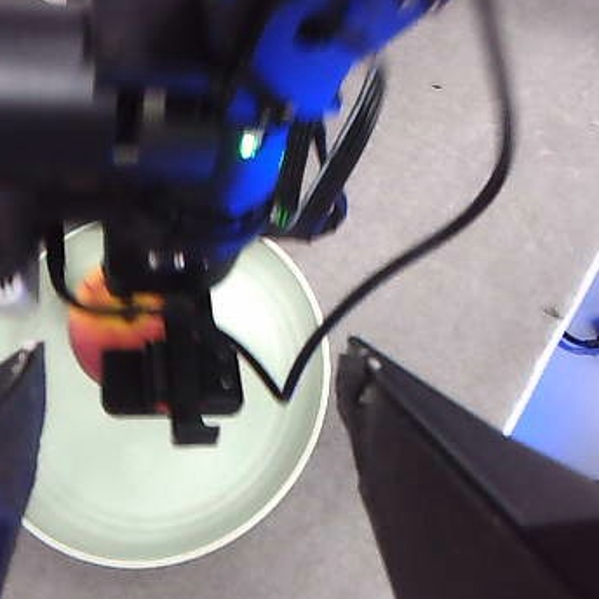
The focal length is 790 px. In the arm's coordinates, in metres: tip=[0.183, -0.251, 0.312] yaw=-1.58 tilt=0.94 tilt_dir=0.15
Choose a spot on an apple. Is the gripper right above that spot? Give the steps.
Apple: pixel (103, 319)
Where the gripper would land: (329, 595)
Error right in the picture ≈ -0.081 m
Error up in the picture ≈ 0.098 m
Picture right, in the arm's axes = (cos(yaw), sin(yaw)) = (cos(-1.58), sin(-1.58)) = (-0.009, -1.000)
Picture up, in the arm's axes = (-sin(yaw), cos(yaw)) = (1.000, -0.009)
Move = error right × picture right + error up × picture up = -0.081 × (-0.009, -1.000) + 0.098 × (1.000, -0.009) = (0.099, 0.080) m
Goal = tip + move = (0.183, -0.251) + (0.099, 0.080) = (0.282, -0.171) m
Length of the move = √(0.099² + 0.080²) = 0.127 m
Lined up (within 0.02 m)? 0.127 ≥ 0.02, so no
